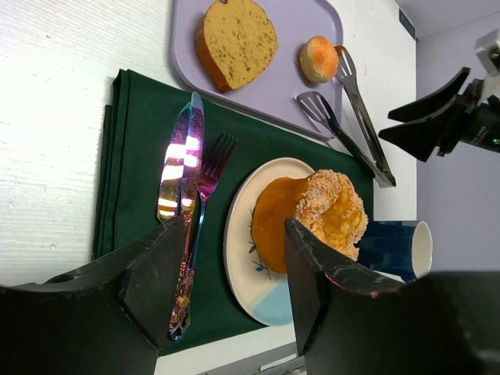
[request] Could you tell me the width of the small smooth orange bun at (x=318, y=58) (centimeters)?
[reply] 5.9
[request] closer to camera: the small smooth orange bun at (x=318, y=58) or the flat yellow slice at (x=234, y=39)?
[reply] flat yellow slice
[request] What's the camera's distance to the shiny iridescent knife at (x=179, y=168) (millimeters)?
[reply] 293
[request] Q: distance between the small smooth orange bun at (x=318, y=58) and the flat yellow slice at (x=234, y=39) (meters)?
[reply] 0.150
